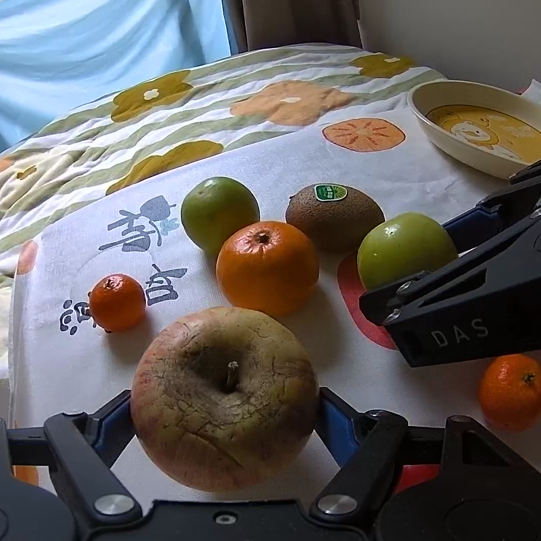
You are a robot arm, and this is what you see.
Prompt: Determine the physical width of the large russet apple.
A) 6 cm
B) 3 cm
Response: A)

